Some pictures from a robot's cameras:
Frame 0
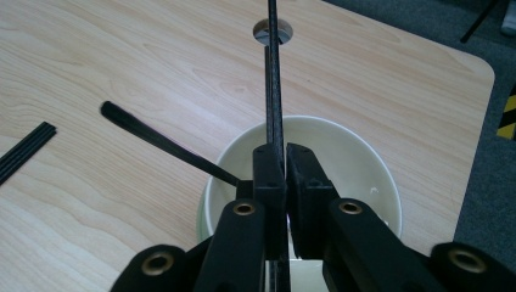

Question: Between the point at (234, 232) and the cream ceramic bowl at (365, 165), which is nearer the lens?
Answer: The point at (234, 232)

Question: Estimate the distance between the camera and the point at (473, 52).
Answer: ~1181 mm

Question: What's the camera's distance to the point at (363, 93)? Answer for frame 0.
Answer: ~286 mm

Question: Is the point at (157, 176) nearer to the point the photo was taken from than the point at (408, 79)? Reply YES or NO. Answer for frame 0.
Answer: YES

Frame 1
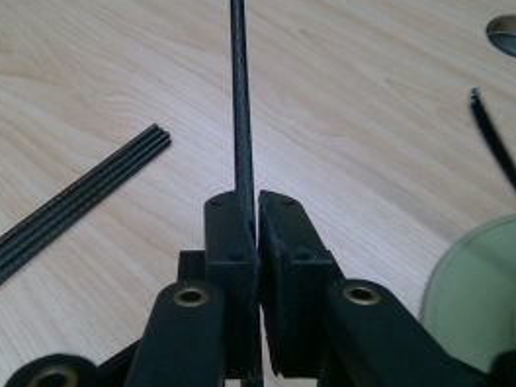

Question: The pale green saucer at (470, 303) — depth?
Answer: ~218 mm

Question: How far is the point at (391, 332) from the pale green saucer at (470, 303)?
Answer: ~180 mm

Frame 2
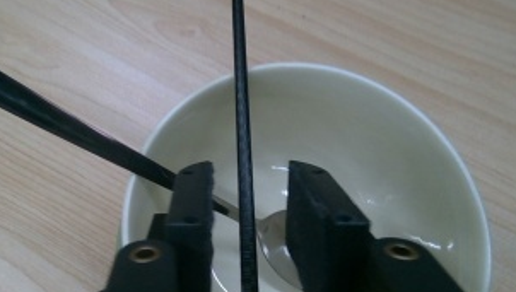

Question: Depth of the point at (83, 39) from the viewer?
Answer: ~231 mm

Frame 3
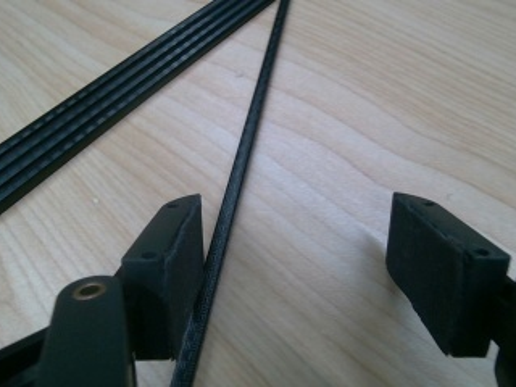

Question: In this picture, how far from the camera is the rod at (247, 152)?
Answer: ~126 mm

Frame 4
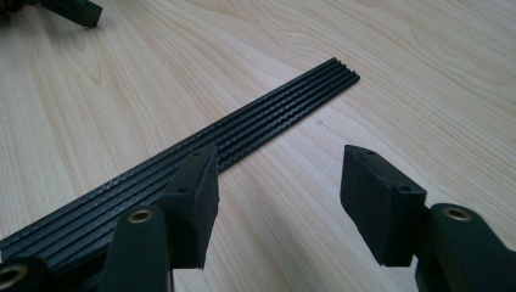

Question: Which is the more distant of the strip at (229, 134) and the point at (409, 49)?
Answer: The point at (409, 49)

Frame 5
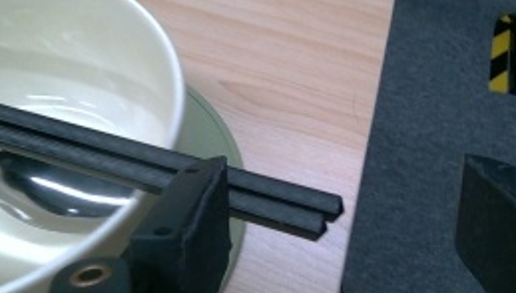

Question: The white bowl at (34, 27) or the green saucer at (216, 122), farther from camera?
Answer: The green saucer

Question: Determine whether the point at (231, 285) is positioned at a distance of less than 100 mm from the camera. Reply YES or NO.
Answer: NO

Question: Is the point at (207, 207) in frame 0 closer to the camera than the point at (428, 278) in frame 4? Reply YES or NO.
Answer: NO

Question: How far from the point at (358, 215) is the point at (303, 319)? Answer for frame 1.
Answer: ~176 mm

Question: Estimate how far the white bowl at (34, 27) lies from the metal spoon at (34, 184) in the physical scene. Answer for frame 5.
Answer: ~61 mm

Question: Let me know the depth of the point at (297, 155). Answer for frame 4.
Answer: ~164 mm

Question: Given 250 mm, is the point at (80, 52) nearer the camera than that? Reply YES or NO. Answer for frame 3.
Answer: YES

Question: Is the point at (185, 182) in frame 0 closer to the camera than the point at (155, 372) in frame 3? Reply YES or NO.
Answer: NO

